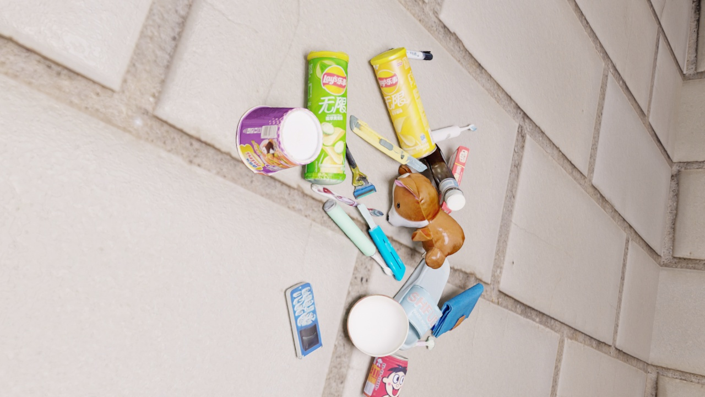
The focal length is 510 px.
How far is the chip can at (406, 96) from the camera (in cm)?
100.3
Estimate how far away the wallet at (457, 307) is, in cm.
114.1
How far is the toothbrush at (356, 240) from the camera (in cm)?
95.5
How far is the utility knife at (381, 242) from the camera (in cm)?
99.3
